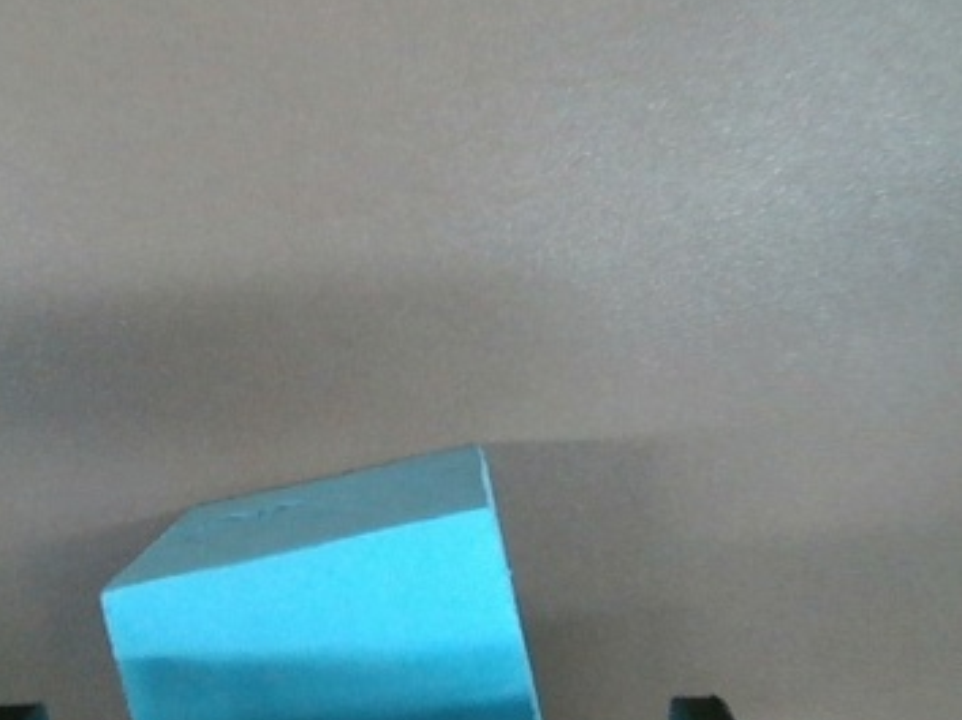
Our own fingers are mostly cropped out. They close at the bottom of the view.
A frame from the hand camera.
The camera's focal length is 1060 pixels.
Wrist image vertical direction from the gripper axis for the light-blue block at [322, 653] - up
